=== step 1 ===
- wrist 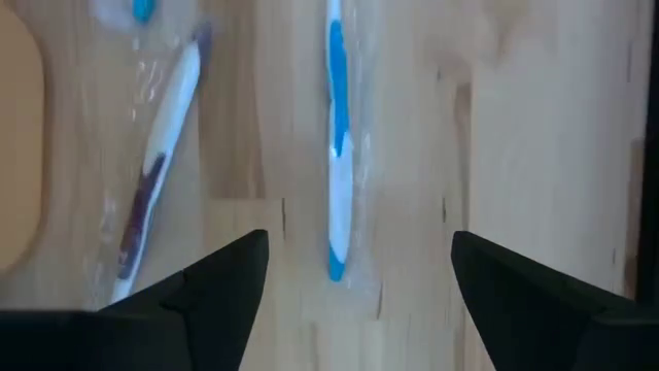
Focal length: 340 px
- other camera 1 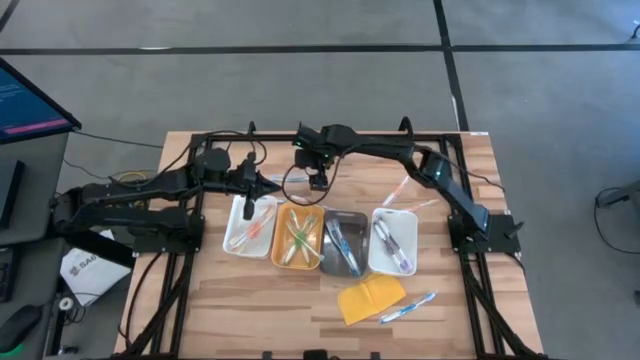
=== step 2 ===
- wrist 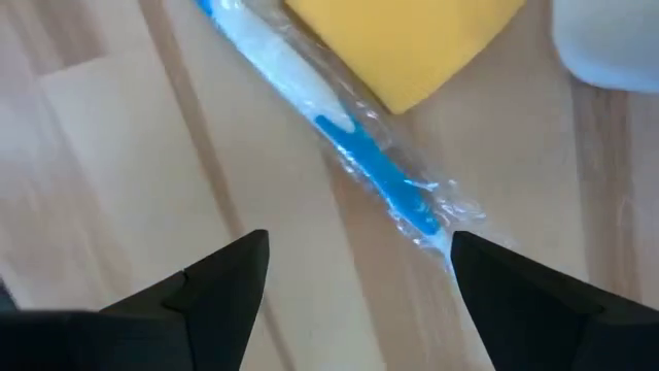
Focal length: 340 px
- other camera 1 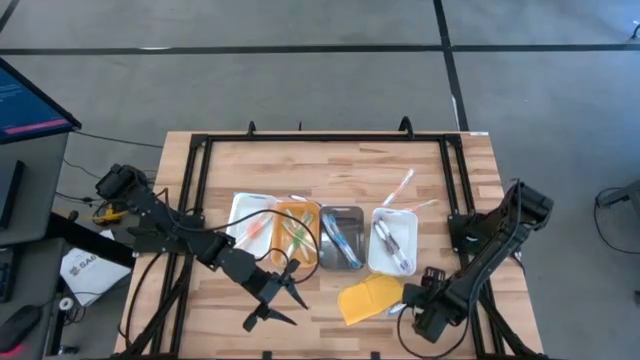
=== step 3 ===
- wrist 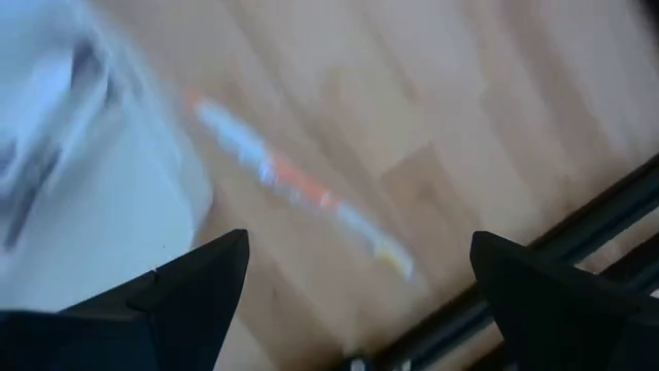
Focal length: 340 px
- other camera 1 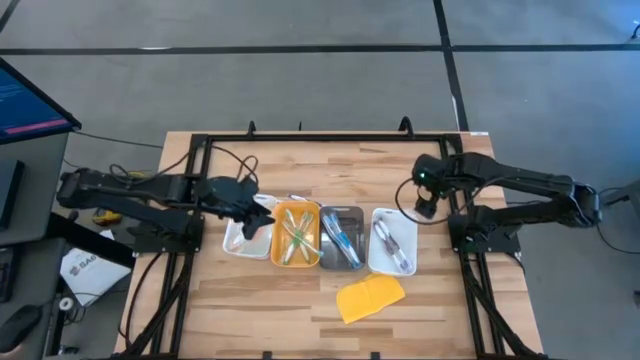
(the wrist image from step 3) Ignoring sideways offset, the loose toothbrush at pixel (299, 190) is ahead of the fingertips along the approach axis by 4.5 inches.
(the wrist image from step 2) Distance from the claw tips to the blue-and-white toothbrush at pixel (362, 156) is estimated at 1.2 inches.
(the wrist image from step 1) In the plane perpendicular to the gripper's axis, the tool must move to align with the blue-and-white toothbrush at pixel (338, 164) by 0.3 inches left and 0.4 inches up.
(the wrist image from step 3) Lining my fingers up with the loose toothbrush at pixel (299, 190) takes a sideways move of 1.2 inches left.
